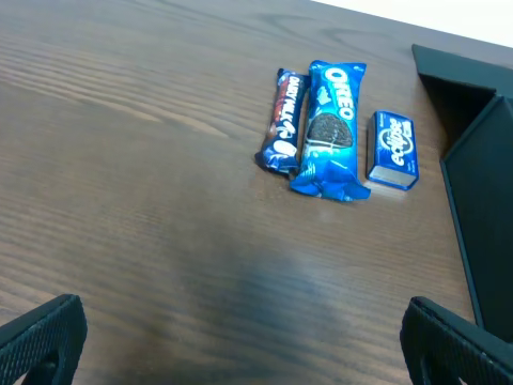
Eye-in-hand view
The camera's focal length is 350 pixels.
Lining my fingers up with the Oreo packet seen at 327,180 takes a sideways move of 2.6 in to the right.
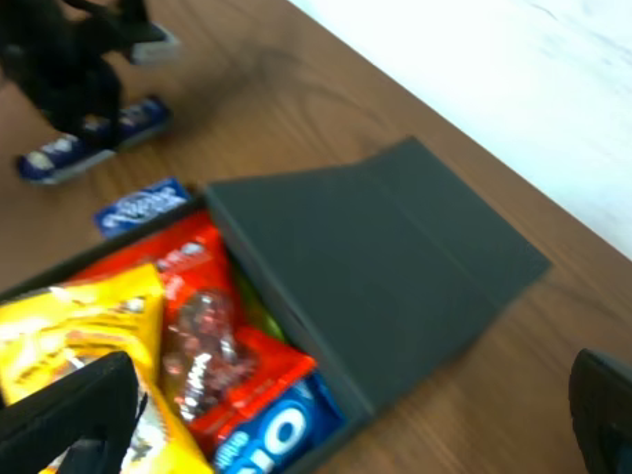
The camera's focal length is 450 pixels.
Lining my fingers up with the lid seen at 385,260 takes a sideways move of 1.2 in to the right.
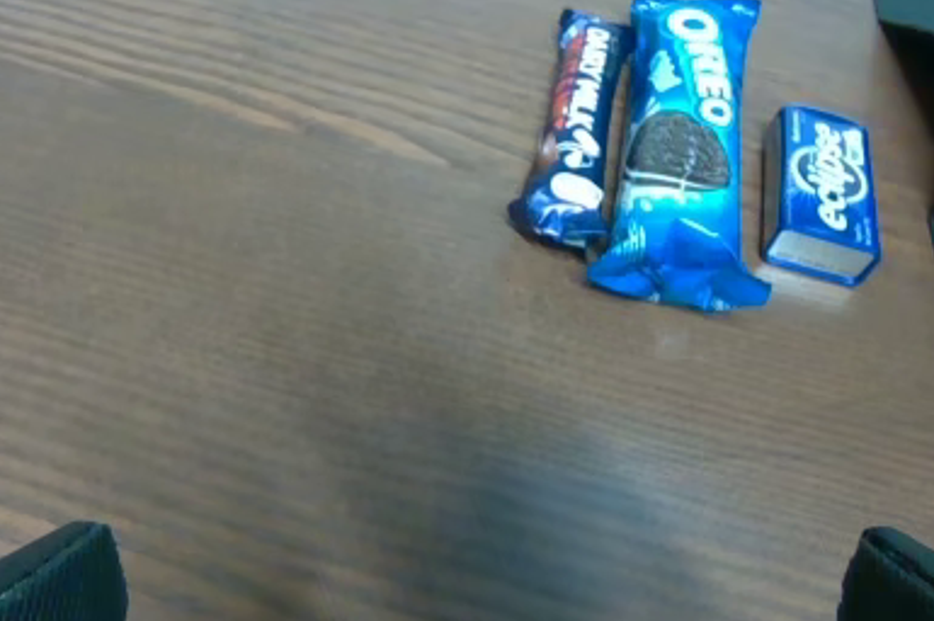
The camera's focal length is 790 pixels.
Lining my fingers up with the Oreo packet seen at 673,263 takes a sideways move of 2.6 in to the right.
